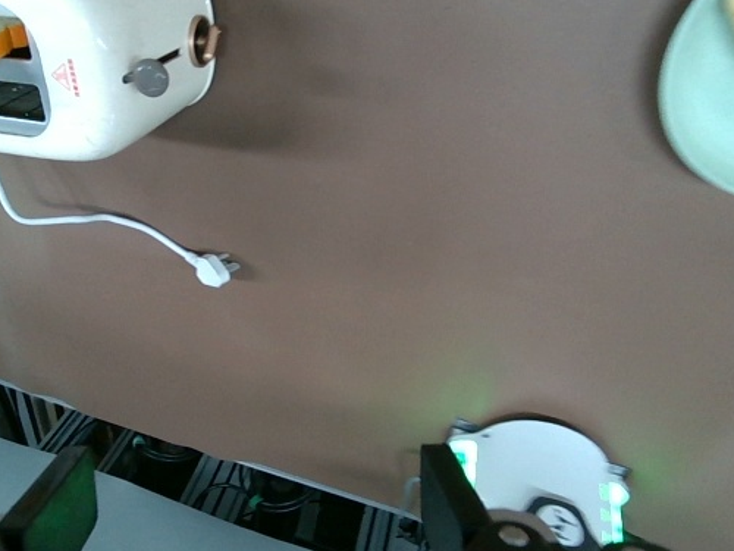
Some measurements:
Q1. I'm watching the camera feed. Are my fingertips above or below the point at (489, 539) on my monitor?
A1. above

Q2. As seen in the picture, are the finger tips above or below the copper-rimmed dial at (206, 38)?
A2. below

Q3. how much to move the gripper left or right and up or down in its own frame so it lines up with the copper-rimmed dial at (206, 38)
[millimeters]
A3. 65 left, 180 up

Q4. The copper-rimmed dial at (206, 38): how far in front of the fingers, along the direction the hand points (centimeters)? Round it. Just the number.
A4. 32

